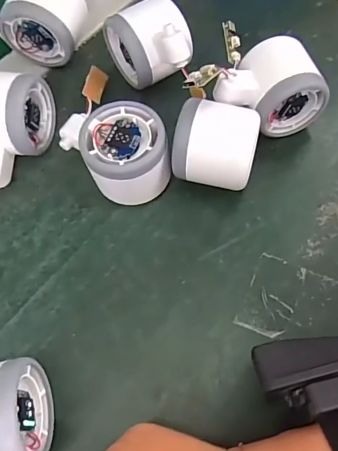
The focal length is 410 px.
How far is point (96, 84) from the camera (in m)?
0.335
